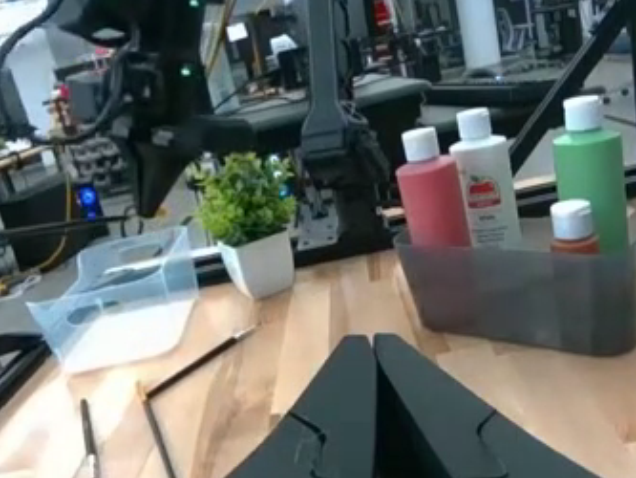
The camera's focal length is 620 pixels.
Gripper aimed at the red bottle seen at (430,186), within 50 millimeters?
No
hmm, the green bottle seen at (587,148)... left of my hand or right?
Right
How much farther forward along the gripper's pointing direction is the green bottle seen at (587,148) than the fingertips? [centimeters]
Approximately 36.2 centimeters
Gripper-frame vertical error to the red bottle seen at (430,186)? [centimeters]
6.7 centimeters down
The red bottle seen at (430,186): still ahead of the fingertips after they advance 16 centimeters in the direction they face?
Yes
